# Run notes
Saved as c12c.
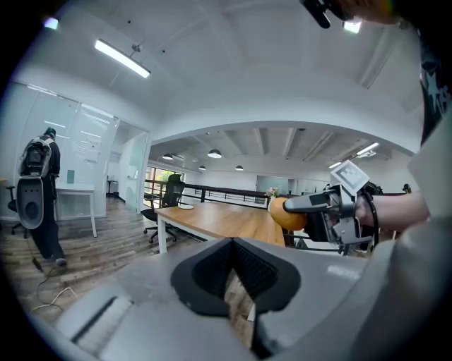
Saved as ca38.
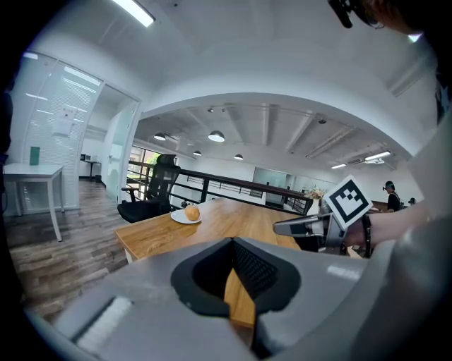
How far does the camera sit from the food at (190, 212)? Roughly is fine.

0.5 m

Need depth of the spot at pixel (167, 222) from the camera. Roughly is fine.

0.4 m

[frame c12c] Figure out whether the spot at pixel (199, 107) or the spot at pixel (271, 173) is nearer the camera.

the spot at pixel (199, 107)

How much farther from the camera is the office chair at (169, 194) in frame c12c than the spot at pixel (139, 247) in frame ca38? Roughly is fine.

1.7 m

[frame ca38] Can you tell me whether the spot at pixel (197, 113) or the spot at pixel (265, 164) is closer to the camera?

the spot at pixel (197, 113)

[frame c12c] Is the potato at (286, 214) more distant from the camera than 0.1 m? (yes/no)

yes

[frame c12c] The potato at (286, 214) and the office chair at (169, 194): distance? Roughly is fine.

2.1 m

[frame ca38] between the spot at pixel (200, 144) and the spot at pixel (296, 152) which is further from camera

the spot at pixel (200, 144)

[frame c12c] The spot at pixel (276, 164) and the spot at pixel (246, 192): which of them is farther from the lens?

the spot at pixel (276, 164)

